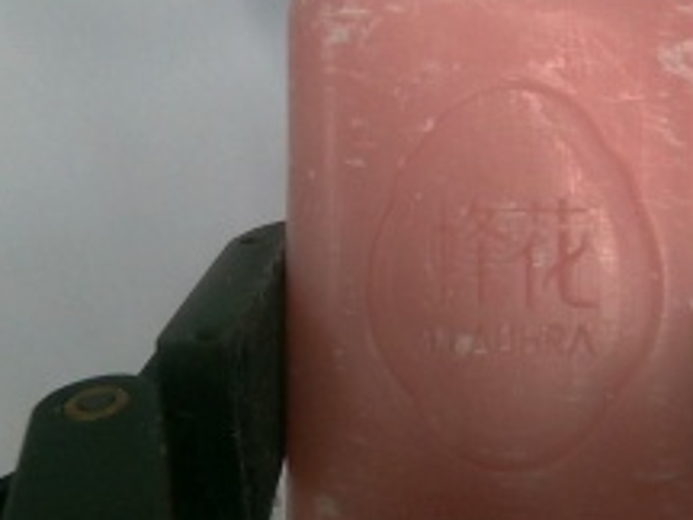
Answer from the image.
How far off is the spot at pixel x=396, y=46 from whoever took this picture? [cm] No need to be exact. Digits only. 7
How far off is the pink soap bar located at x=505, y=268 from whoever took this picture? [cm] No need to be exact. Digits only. 7
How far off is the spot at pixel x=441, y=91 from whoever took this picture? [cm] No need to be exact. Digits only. 7
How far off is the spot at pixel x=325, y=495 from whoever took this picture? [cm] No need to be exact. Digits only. 8
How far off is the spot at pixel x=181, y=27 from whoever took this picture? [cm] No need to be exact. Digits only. 19
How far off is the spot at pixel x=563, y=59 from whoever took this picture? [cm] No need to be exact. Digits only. 7
